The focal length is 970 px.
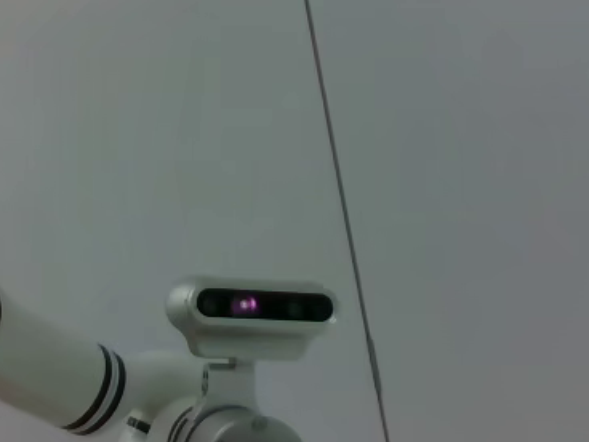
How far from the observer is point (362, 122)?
836 mm

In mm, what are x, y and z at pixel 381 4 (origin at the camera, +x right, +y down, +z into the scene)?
(73, -184, 835)

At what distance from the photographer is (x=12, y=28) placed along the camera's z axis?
79.9 centimetres

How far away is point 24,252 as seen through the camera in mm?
802

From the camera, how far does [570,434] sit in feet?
2.84

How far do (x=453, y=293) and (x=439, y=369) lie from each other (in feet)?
0.22

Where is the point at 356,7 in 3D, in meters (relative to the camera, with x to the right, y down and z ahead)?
(0.052, -0.181, 0.832)

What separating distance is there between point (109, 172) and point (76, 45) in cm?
10.9

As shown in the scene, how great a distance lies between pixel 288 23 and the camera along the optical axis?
32.52 inches

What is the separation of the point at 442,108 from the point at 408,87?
3.4cm

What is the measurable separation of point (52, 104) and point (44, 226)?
10.2cm

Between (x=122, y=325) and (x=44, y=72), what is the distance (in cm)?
22.3

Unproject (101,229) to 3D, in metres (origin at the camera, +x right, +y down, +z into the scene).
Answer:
(-0.163, 0.007, 0.810)

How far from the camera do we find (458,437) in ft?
2.79

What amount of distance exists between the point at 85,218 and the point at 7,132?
0.10 meters

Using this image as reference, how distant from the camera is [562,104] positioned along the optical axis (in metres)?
0.86

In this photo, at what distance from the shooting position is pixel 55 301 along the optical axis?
2.643ft

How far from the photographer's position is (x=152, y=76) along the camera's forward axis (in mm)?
813
